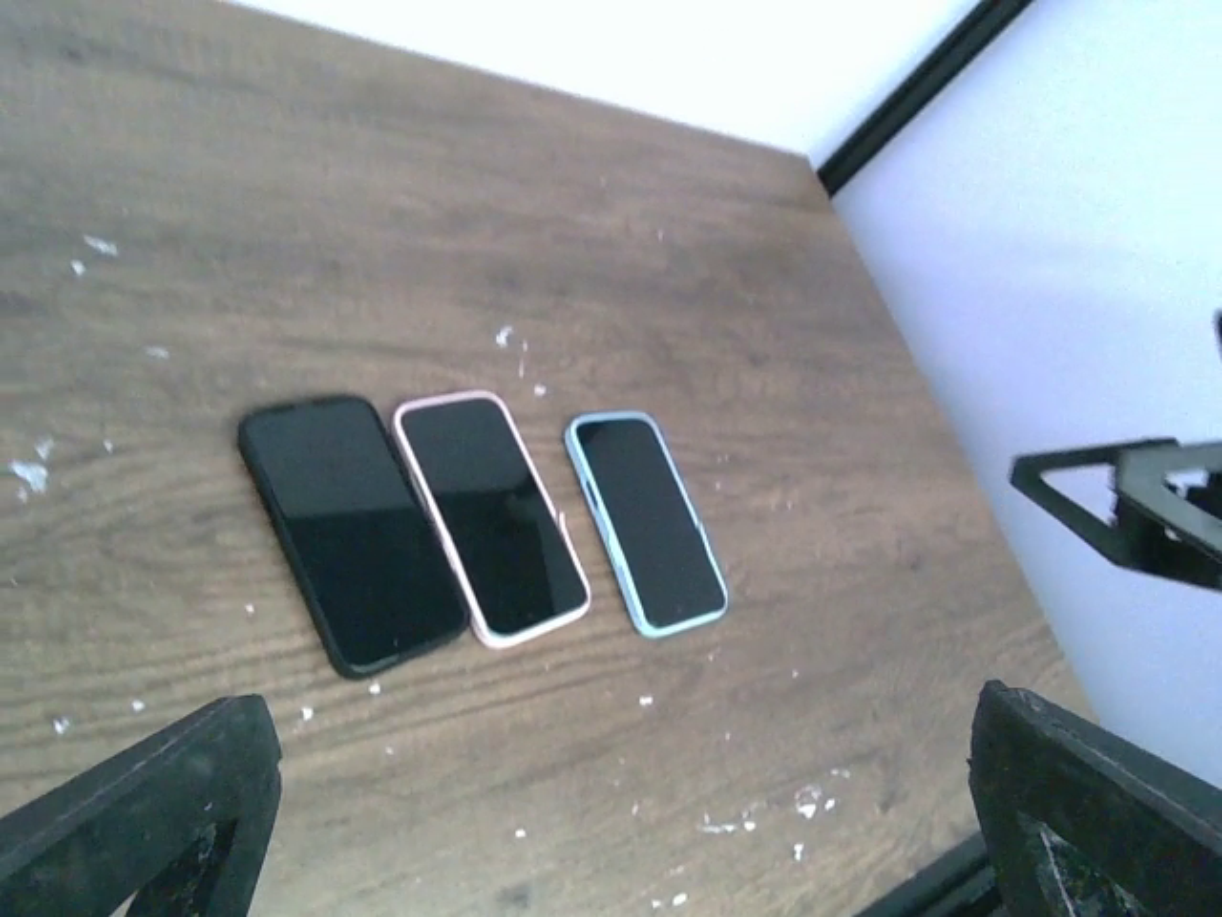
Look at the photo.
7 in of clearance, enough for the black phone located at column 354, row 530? Yes
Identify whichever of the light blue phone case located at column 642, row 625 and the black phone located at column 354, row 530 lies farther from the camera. The light blue phone case
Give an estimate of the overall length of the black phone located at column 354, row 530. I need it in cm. 15.0 cm
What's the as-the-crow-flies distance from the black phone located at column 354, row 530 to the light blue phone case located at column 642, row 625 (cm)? 18.0 cm
